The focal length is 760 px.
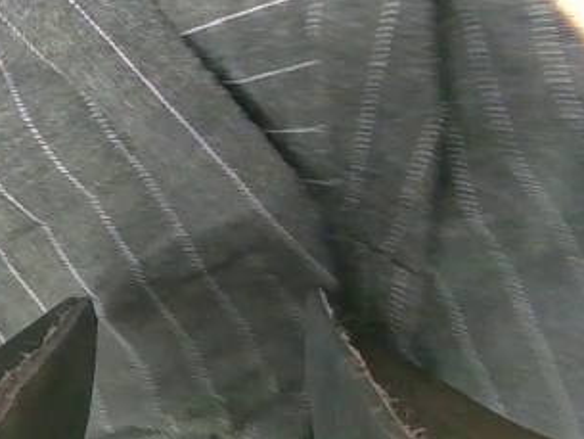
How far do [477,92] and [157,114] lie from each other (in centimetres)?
5.7

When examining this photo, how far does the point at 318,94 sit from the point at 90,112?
0.147 feet

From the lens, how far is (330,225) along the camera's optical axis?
0.142 meters

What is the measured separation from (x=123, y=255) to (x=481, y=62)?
0.246 ft

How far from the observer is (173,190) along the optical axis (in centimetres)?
14.2

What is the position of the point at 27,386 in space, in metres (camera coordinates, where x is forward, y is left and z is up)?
(0.097, 0.035, -0.022)

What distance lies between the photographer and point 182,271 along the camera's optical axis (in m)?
0.146

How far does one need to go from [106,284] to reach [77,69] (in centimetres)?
4.3

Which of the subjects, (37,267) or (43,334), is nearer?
(43,334)

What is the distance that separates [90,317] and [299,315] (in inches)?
1.56

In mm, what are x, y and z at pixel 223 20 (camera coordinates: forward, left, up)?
(137, 13, 36)

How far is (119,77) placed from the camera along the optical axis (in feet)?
0.466

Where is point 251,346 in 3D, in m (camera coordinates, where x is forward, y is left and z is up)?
(0.150, 0.008, -0.025)

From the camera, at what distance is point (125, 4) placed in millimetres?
140

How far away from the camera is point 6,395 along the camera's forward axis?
0.092 meters

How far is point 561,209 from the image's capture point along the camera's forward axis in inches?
5.04

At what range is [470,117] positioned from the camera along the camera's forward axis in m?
0.130

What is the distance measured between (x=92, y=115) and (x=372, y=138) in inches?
2.12

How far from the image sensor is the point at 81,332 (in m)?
0.131
